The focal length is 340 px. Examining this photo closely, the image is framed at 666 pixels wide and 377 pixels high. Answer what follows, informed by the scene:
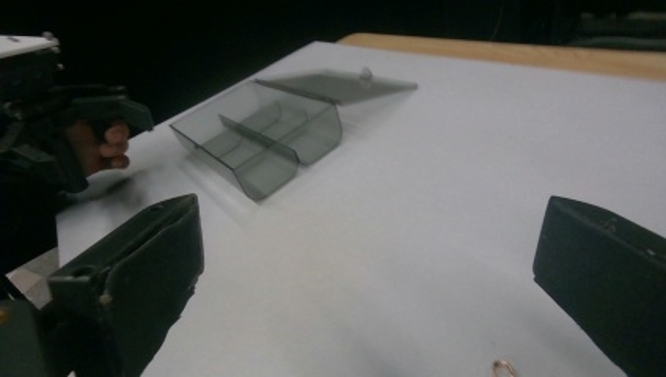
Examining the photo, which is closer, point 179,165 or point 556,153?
point 556,153

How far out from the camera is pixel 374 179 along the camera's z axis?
0.989 feet

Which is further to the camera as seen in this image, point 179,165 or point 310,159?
point 179,165

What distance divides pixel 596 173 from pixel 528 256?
9.3 cm

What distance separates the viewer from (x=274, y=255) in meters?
0.266

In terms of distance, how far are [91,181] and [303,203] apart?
1.095 feet

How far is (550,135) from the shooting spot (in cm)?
28.4

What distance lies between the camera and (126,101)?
0.346 meters

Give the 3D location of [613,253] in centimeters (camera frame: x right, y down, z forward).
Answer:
(5.5, 1.3, 6.6)

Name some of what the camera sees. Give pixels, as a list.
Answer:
- small metal clip [503,366]

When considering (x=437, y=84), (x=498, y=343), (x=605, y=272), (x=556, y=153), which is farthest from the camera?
(x=437, y=84)

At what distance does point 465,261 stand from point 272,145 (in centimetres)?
18.4

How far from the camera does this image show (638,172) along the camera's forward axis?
23.3cm

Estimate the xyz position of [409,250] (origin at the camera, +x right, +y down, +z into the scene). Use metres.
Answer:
(0.054, 0.042, 0.236)

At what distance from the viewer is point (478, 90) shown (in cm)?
36.9

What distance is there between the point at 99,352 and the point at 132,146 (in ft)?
1.725

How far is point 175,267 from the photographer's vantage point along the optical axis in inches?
2.89

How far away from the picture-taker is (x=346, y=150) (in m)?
0.348
